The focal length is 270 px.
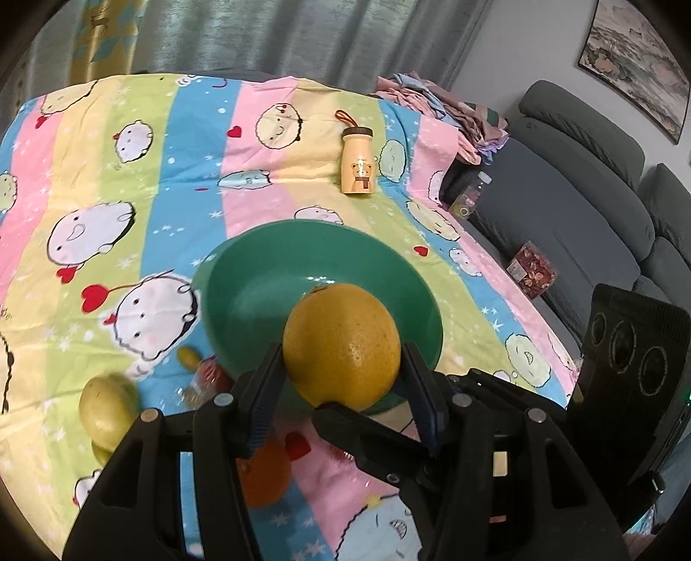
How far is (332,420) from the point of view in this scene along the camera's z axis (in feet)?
0.29

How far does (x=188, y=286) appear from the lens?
258 mm

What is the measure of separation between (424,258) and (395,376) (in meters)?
0.37

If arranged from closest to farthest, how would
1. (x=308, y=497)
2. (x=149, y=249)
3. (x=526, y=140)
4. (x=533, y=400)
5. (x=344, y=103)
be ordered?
(x=533, y=400) → (x=308, y=497) → (x=149, y=249) → (x=344, y=103) → (x=526, y=140)

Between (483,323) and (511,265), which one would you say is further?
(511,265)

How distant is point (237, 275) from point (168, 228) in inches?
6.74

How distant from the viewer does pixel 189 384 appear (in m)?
0.19

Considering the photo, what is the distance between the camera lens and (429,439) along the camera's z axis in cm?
7.2

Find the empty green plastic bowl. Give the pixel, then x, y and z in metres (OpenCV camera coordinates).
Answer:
(258, 276), at (-0.093, -0.006, 0.271)

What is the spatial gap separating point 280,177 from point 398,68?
0.92 meters

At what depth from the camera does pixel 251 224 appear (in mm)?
355

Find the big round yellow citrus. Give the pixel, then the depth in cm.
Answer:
(340,345), 9.4 cm

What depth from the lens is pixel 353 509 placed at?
154mm

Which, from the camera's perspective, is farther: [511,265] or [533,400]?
[511,265]

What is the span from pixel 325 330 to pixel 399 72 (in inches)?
50.83

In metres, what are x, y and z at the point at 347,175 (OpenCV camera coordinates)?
(0.003, -0.208, 0.489)

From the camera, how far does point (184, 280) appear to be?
0.26m

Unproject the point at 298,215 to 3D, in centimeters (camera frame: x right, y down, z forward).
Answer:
(-7.6, -10.6, 40.5)

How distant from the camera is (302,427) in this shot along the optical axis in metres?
0.20
